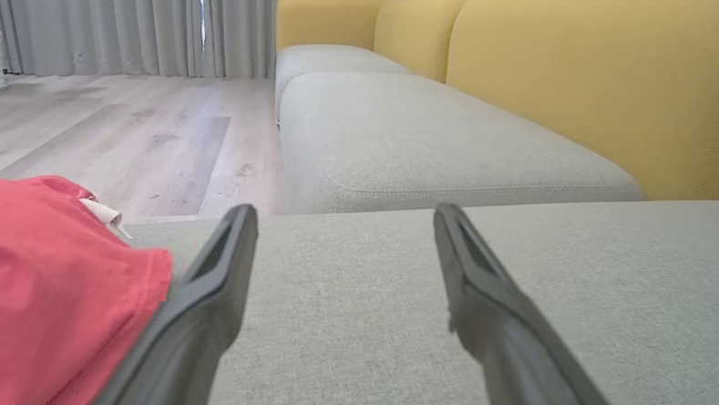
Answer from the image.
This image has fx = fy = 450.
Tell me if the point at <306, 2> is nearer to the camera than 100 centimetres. No
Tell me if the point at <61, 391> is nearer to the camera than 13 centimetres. No
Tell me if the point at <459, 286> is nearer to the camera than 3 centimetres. No
